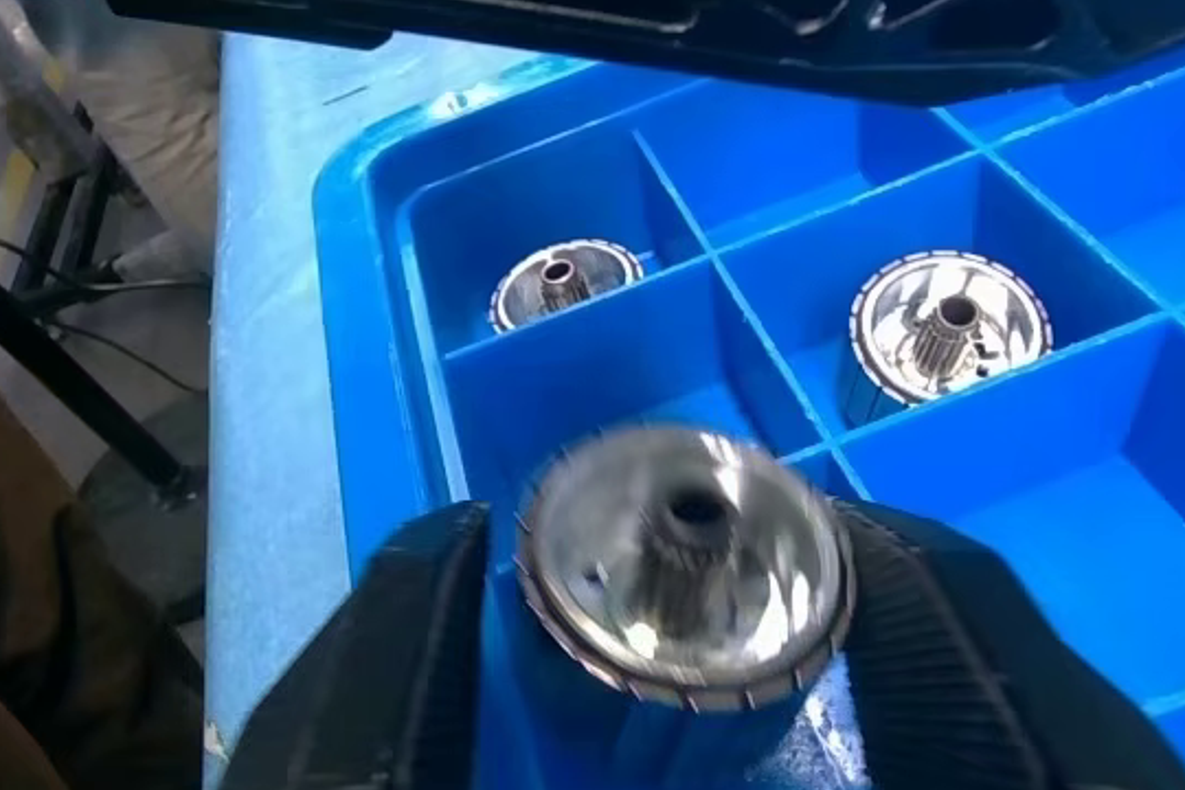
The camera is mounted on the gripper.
viewer distance to the roller seen at (685, 569) (millimeters): 89
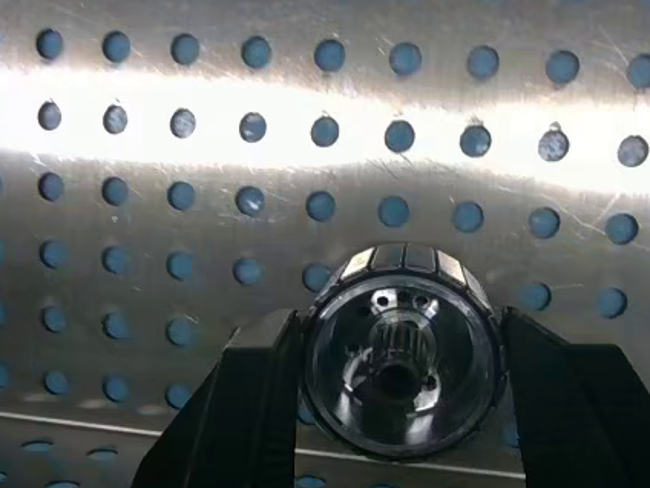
viewer distance to the roller seen at (393, 347) (millimeters): 98
